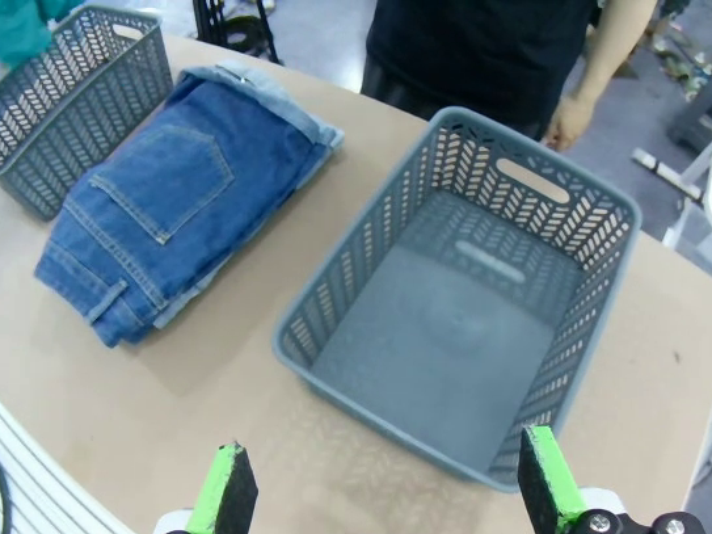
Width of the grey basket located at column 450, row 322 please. 8.7in
